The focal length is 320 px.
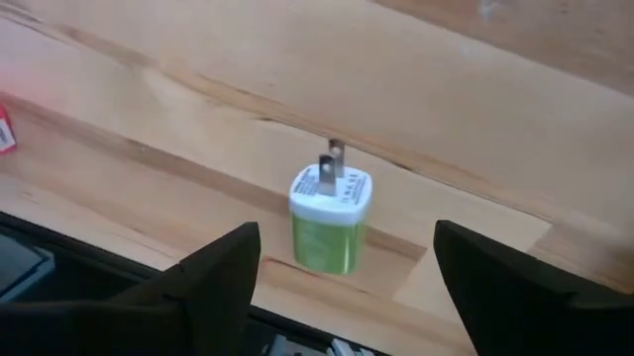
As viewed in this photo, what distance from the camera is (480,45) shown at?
0.106 metres

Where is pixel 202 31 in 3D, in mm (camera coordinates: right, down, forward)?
(-47, -57, 123)

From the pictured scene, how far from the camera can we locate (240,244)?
8.5 centimetres

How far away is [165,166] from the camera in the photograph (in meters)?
0.168

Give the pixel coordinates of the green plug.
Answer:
(332,218)

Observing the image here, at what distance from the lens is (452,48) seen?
10.8 cm

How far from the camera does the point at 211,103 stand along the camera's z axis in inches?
5.53

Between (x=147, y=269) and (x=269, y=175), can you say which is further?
(x=147, y=269)

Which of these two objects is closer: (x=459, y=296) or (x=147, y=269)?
(x=459, y=296)

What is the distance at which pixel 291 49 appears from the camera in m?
0.120

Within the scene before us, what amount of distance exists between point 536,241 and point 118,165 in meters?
0.215

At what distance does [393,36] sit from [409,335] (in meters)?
0.183

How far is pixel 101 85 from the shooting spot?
0.148 metres

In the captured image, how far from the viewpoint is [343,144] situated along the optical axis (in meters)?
0.138

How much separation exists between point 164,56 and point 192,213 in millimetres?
88

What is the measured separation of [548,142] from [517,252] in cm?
6.2

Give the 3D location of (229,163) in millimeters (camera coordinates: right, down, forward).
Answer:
(-46, -7, 157)

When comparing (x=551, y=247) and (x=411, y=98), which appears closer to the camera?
(x=411, y=98)
